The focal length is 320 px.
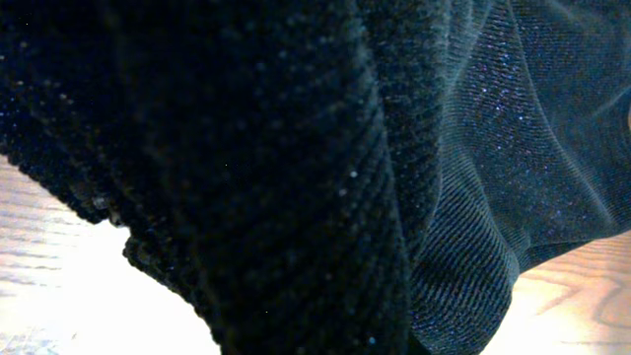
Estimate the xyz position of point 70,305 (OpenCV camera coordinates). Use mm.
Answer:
(-139, 71, 177)

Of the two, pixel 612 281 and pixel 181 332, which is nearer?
pixel 181 332

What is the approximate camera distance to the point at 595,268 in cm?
37.0

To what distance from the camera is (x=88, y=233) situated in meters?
0.18

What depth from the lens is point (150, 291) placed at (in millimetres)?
192

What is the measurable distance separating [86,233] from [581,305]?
485 millimetres

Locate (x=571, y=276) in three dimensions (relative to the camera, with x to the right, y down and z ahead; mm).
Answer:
(283, 110, 353)

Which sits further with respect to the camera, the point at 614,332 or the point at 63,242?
the point at 614,332

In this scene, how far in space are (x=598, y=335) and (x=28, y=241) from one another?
55.7 centimetres

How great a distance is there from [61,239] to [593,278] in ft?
1.67

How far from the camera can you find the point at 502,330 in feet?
1.03

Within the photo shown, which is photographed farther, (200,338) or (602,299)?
(602,299)

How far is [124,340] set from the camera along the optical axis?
0.621 feet

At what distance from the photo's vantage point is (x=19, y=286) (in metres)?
0.17

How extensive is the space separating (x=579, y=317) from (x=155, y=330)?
439mm

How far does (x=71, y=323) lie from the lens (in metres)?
0.18

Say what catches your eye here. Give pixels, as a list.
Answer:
- coarse fabric (295, 148)

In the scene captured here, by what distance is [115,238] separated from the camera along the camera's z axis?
183 millimetres
